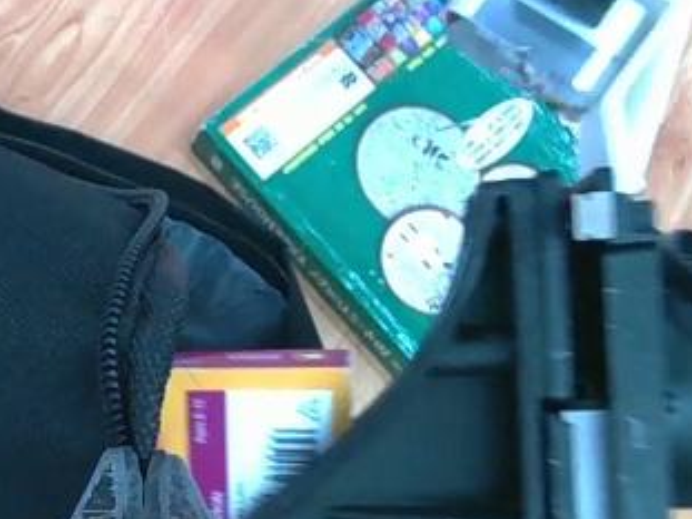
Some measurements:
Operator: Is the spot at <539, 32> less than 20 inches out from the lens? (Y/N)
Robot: Y.
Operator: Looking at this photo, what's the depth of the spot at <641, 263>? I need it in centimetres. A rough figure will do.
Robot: 21 centimetres.
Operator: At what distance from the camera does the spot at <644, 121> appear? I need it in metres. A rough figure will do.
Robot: 0.24 metres.
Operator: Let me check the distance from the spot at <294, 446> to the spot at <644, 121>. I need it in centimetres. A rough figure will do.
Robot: 11 centimetres.
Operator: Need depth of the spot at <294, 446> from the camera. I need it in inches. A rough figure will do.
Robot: 10 inches.
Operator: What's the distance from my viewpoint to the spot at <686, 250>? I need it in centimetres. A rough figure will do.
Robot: 24 centimetres.
